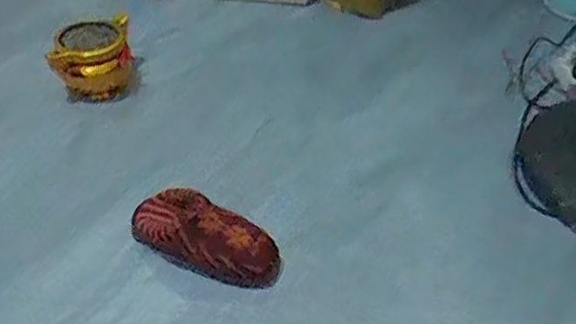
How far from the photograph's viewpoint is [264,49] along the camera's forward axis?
170.3 centimetres

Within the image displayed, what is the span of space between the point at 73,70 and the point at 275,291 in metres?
0.664

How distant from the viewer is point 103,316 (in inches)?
36.32

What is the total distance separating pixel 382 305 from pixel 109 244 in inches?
17.84

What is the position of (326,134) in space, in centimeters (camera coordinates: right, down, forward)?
(7.9, -5.8, 133.3)

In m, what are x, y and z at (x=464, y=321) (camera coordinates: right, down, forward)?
(0.248, 0.224, 0.897)

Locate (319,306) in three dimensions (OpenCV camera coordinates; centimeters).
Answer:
(4.7, 21.5, 95.0)

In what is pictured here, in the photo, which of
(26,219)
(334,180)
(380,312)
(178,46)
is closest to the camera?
(380,312)

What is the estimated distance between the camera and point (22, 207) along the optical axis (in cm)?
110.4

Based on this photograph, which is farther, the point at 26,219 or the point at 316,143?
the point at 316,143

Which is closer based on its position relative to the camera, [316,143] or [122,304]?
[122,304]

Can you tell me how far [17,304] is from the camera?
0.942 metres

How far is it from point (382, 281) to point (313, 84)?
26.96 inches

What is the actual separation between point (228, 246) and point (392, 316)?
26.0cm

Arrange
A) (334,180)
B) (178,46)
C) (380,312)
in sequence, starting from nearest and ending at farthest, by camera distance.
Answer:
(380,312), (334,180), (178,46)

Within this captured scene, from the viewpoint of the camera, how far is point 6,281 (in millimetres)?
982

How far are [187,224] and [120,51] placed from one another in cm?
49.4

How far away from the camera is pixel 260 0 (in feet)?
5.778

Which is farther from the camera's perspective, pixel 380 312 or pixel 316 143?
pixel 316 143

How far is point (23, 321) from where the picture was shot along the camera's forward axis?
91.9cm

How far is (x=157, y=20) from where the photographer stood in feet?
5.743

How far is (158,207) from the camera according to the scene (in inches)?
39.44

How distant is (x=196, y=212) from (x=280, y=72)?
74.4 centimetres
